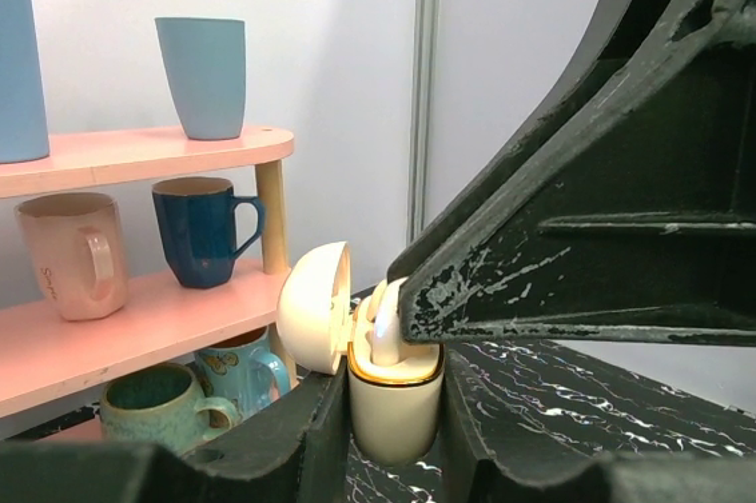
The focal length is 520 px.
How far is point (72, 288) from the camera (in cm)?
47.8
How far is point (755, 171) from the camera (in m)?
0.106
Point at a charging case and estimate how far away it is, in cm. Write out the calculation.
Location: (396, 396)
Edge pixels: (301, 261), (432, 441)
Size in the image = √((432 − 301)² + (441 − 261)²) = 223 px
True size ≈ 5.1 cm
Depth = focal length × true size ÷ size in the image = 520 × 5.1 ÷ 223 = 11.9 cm
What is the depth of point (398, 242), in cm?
110.4
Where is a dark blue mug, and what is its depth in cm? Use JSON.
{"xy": [194, 207], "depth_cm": 53.2}
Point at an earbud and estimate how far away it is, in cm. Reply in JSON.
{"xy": [388, 343], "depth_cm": 11.6}
